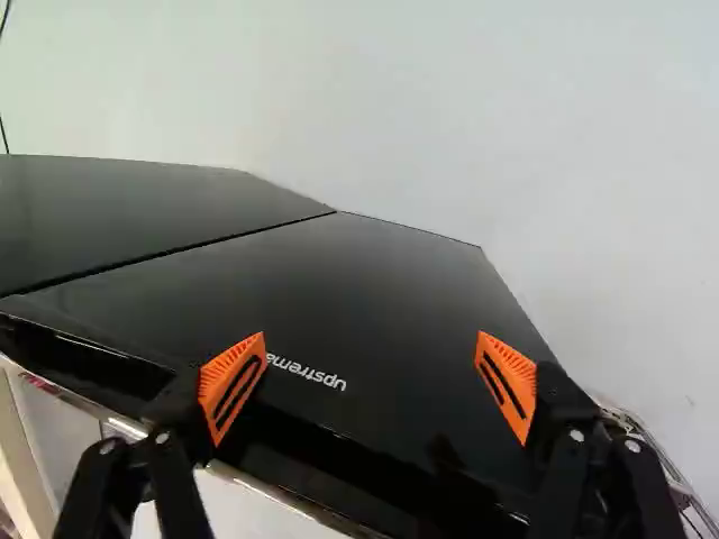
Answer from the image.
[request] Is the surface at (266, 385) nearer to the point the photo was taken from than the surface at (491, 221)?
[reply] Yep.
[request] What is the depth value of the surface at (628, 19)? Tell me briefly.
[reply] Around 59.6 cm.
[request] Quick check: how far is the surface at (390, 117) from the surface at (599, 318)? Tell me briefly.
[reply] Looks like 87.0 cm.
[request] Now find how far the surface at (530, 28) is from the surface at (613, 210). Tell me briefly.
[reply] Estimated: 51.6 cm.
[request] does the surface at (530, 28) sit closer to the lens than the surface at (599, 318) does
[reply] Yep.
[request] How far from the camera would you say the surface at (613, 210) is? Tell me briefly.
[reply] 72.2 cm from the camera.
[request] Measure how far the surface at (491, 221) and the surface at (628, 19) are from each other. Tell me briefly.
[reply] Looks like 55.3 cm.
